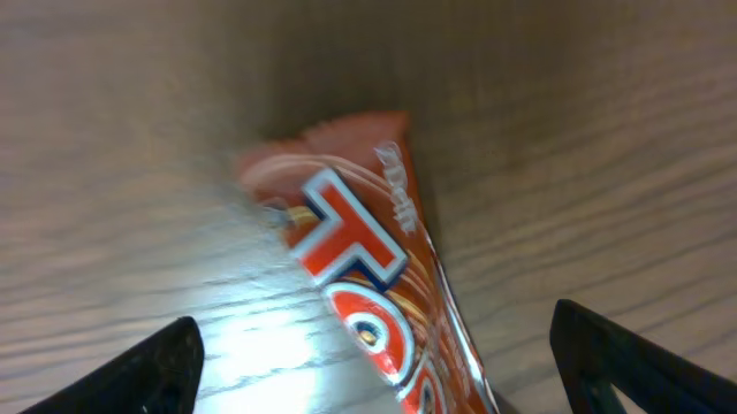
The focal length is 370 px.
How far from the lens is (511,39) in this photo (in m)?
0.116

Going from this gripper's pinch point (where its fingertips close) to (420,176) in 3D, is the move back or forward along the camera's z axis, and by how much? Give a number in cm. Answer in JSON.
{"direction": "forward", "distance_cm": 2.9}

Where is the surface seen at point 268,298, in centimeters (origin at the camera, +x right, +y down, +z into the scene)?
(-3.4, 3.3, 13.2)

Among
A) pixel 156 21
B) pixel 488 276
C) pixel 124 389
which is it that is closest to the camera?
pixel 124 389

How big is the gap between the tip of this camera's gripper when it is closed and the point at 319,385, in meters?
0.059

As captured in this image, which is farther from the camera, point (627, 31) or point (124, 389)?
point (627, 31)

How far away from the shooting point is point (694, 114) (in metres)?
0.122

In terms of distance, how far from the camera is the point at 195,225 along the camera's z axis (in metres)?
0.126

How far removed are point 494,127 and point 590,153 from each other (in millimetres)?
34

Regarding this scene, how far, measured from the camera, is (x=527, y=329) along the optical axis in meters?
0.137

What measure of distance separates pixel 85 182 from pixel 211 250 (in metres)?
0.046

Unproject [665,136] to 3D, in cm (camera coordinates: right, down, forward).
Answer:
(10.0, -2.3, 12.3)

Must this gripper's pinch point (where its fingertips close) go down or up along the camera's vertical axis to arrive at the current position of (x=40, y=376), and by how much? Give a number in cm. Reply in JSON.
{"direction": "down", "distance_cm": 2.8}

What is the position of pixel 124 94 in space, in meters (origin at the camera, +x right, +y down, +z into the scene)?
(-0.075, -0.035, 0.116)

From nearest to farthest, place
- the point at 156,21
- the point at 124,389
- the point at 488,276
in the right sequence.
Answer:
the point at 124,389 → the point at 156,21 → the point at 488,276

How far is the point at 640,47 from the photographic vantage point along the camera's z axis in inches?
4.61

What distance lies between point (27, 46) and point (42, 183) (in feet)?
0.138

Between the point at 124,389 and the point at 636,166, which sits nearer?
the point at 124,389

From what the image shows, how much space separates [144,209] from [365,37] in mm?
91

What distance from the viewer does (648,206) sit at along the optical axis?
0.421 ft

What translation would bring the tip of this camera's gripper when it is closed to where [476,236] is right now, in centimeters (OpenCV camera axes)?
(3.9, -2.4, 3.4)

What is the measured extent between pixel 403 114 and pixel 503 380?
0.350 feet

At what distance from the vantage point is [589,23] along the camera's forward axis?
0.115 meters

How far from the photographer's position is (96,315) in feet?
0.432

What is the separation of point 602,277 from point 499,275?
0.038 meters

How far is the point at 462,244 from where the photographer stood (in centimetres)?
13.0
